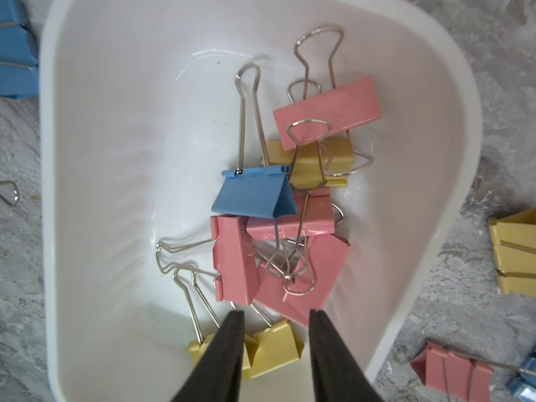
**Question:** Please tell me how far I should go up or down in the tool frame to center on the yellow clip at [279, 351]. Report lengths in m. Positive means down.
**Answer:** 0.090

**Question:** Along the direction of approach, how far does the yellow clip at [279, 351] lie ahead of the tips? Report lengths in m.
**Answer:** 0.043

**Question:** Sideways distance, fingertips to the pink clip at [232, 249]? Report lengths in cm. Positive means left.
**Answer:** 2.9

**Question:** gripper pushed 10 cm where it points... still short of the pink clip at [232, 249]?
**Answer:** no

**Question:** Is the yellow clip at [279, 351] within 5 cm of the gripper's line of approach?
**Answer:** no

